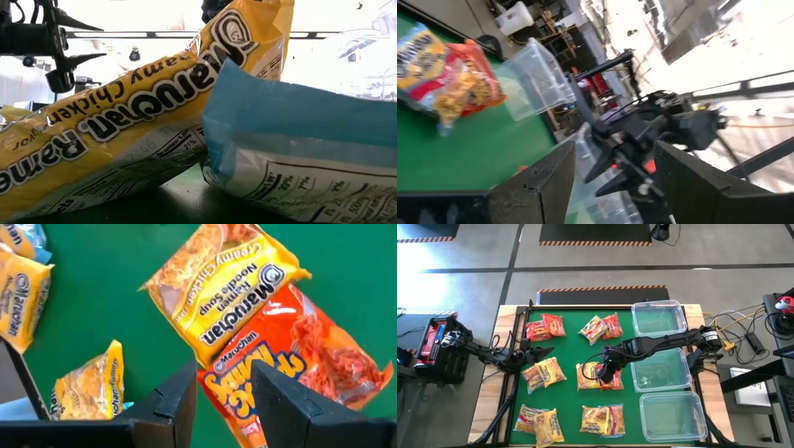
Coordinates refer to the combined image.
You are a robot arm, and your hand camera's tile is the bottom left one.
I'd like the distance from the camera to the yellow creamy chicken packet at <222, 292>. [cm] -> 22.7 cm.
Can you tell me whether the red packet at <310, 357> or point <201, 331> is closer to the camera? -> The red packet at <310, 357>.
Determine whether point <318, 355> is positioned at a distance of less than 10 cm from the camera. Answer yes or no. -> No.
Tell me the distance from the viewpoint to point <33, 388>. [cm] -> 36.6 cm.
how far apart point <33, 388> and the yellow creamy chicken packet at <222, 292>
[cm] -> 33.3 cm.
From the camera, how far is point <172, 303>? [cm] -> 24.8 cm.
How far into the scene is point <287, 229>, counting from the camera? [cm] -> 23.6 cm.
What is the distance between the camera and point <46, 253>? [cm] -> 33.3 cm.
